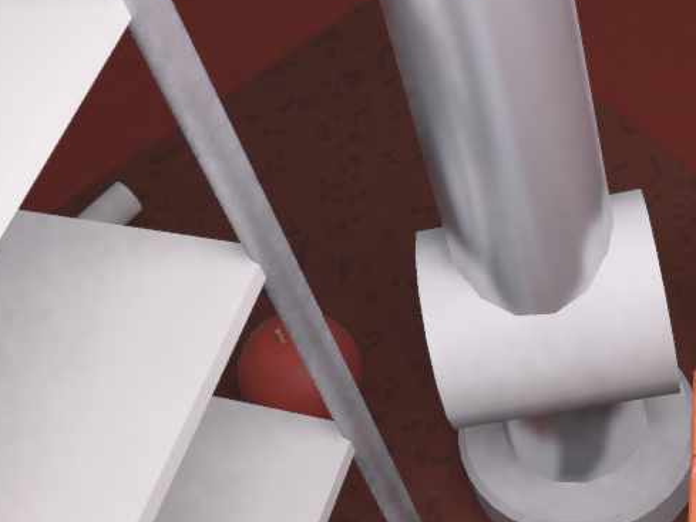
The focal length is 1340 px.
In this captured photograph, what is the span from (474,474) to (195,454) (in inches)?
6.05

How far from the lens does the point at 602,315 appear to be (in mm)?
552

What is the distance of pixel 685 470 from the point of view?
25.56 inches

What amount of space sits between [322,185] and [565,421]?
0.30 meters

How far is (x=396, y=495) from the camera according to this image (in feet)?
2.04

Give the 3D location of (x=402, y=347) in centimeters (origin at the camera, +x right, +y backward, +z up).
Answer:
(3.1, -77.2, -5.0)

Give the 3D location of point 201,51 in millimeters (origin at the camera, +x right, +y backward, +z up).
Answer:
(-212, -1935, 302)

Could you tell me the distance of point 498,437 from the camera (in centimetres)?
68.2

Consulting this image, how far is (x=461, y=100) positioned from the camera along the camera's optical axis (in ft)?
1.60

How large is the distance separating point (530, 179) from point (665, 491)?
210mm

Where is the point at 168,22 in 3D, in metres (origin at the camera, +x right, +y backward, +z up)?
(-0.052, -0.392, 0.070)

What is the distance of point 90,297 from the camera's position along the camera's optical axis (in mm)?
491

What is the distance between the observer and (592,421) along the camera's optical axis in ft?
2.02

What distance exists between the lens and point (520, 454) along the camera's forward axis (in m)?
0.66

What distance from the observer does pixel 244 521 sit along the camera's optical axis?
57.0 centimetres
